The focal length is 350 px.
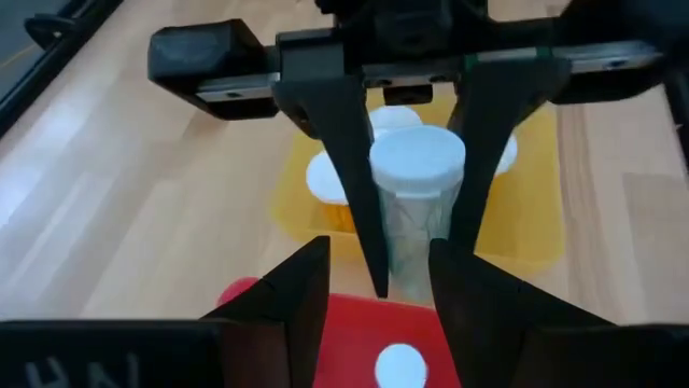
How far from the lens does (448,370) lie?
17.9 cm

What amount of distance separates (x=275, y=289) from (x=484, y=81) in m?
0.086

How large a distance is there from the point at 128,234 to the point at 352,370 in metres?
0.256

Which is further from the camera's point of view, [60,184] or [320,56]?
[60,184]

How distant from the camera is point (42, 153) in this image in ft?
1.299

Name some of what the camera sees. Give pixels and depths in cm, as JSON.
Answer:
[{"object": "yellow bin", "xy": [538, 205], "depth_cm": 25.6}, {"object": "red bin", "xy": [345, 345], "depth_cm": 19.3}]

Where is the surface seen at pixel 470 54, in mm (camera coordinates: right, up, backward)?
(40, 47, -113)

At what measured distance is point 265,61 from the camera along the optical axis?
0.123m

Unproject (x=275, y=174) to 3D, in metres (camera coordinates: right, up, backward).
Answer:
(-0.070, 0.023, -0.339)

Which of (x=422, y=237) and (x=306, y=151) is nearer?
(x=422, y=237)

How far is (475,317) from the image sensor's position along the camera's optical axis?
0.074 metres

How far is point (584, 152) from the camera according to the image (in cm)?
30.7

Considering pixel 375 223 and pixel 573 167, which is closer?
pixel 375 223

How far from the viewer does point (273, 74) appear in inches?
4.87

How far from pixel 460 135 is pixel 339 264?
0.620 ft

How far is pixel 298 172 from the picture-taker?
0.262 metres

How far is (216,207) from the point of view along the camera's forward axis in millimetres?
327

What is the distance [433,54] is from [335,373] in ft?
0.534
